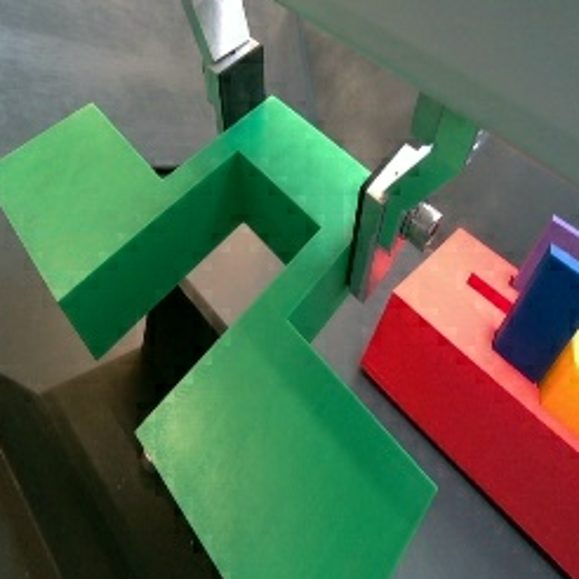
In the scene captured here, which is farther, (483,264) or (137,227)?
(483,264)

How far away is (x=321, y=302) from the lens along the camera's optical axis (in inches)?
4.89

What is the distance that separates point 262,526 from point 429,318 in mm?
178

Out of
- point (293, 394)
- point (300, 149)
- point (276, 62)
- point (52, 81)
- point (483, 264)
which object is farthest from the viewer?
point (276, 62)

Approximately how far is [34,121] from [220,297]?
0.538 feet

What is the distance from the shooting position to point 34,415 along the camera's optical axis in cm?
13.7

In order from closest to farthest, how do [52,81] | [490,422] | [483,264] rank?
1. [490,422]
2. [52,81]
3. [483,264]

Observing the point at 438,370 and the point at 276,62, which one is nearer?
the point at 438,370

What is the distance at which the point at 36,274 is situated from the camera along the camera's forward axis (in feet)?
0.670

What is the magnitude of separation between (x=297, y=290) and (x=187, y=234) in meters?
0.052

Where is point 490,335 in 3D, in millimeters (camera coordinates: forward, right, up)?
(254, 138, -24)

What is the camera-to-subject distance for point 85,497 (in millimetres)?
130

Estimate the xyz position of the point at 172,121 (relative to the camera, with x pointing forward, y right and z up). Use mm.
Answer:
(352, -113, 123)

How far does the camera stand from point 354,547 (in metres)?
0.083

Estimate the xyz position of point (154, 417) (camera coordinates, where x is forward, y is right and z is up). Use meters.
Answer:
(0.093, -0.035, -0.025)

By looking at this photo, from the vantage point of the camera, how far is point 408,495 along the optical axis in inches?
3.48

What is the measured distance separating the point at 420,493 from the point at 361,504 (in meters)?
0.015

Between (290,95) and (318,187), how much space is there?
1.410 feet

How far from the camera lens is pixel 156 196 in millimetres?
129

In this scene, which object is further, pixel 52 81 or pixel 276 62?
pixel 276 62

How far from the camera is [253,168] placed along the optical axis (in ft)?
0.458

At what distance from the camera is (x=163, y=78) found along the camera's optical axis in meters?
0.350

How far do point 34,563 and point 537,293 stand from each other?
0.257m
